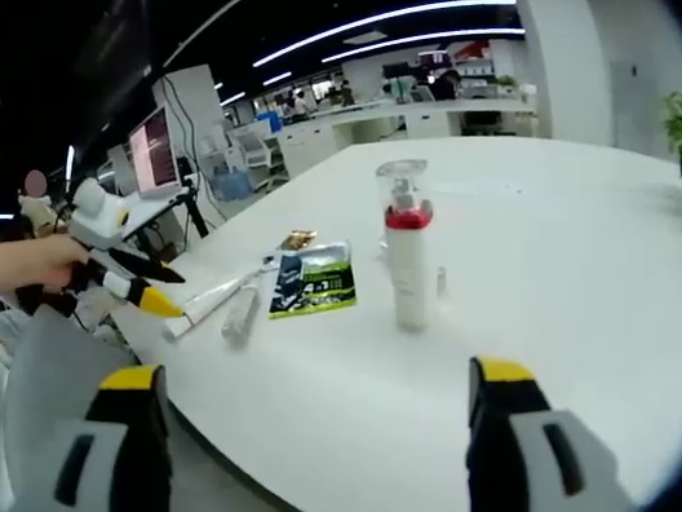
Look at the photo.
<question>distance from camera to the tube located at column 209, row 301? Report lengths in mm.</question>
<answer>Maybe 364 mm.</answer>
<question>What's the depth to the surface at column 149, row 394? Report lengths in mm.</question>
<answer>The surface at column 149, row 394 sits about 68 mm away.</answer>
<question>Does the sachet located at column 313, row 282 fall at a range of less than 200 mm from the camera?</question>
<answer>no</answer>
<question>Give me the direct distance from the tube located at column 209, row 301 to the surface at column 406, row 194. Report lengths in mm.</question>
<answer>Straight line: 314 mm.</answer>
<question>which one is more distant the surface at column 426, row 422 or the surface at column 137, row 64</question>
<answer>Looks like the surface at column 137, row 64.</answer>
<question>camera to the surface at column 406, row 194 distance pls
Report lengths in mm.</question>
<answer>Somewhere near 207 mm.</answer>
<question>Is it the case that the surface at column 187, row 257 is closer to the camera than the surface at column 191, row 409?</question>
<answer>no</answer>
